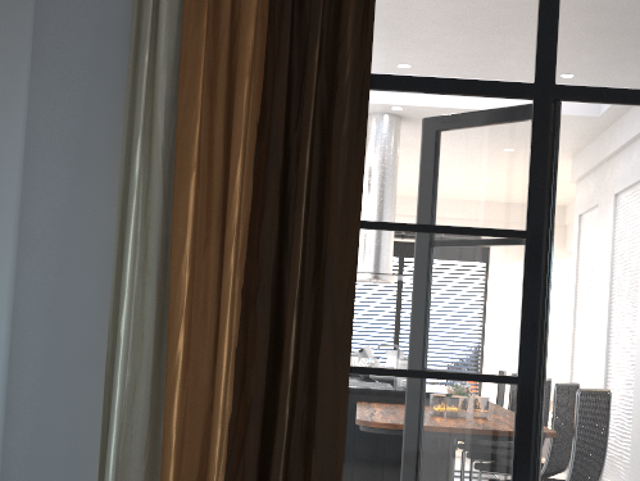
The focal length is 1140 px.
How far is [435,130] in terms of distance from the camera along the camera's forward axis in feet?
13.3

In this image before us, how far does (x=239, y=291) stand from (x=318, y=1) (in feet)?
3.20

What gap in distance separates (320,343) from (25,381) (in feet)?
3.31

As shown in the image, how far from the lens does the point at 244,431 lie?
3651 millimetres

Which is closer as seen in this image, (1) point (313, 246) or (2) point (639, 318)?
(1) point (313, 246)

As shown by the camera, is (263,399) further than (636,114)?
No

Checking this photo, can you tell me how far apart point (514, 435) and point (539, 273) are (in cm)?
57

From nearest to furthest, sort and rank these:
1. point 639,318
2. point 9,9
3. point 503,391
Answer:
1. point 9,9
2. point 503,391
3. point 639,318

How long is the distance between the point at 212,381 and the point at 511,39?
1604 millimetres

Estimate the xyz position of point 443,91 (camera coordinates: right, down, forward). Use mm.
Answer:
(436, -525, 4045)

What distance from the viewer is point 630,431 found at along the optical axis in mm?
9339

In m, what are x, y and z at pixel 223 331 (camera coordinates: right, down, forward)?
(-0.31, 0.29, 3.64)

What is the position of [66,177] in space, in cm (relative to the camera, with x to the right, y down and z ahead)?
(-85, -21, 385)

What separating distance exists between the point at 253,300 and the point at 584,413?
3.14 m

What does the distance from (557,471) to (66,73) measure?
4.70m

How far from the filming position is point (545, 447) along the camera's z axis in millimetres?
12098

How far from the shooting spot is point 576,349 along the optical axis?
39.1 ft

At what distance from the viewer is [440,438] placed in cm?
394

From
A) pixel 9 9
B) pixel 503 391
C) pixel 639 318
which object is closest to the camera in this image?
pixel 9 9

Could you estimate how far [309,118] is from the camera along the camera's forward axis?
3.69 metres

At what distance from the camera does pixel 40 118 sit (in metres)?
3.87

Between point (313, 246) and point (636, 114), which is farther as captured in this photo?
point (636, 114)

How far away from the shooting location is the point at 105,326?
3.80 m
